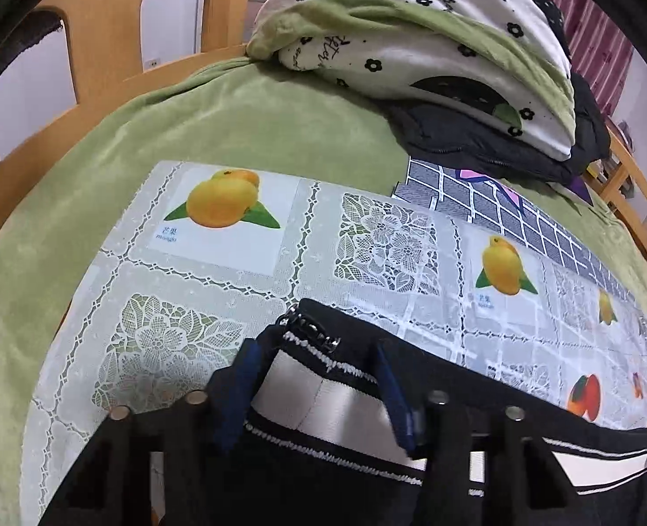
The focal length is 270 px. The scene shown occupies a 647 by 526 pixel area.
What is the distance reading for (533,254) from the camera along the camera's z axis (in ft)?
0.764

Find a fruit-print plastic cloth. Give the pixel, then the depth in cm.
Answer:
(365, 243), 19.4 cm

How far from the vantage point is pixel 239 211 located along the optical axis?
0.187 meters

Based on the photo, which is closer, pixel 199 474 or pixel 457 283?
pixel 199 474

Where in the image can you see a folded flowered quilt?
(431, 35)

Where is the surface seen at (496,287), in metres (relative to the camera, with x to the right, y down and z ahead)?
(0.148, 0.019, 0.197)

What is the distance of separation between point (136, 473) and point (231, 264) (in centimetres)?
13.3

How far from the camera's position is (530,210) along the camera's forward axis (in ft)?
1.005

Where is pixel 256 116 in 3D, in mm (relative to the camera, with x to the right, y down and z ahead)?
(-82, -184, 299)

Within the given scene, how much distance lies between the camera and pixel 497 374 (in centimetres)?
15.6

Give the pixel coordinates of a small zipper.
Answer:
(310,327)

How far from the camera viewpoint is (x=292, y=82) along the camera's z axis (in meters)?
0.399

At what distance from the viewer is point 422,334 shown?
0.163 m

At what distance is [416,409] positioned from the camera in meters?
0.069

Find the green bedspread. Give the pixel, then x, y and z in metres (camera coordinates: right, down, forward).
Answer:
[232,123], at (-0.107, -0.166, 0.280)

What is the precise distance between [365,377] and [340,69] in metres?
0.439

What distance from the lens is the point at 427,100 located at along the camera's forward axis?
341 millimetres

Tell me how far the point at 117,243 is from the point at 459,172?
0.376 meters

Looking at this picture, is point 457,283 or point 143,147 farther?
point 143,147

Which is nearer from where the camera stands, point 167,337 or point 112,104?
point 167,337

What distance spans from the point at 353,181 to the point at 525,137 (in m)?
0.335
